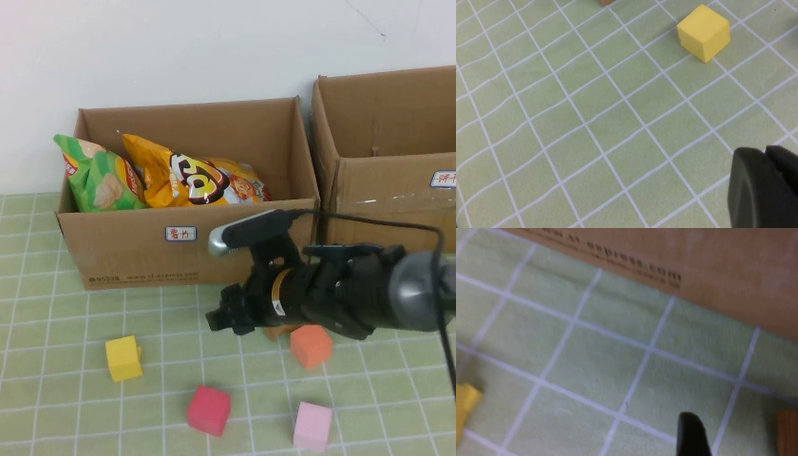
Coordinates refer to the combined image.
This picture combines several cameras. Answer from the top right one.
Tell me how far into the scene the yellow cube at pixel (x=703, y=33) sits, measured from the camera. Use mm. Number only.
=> 381
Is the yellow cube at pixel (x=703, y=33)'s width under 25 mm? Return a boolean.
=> False
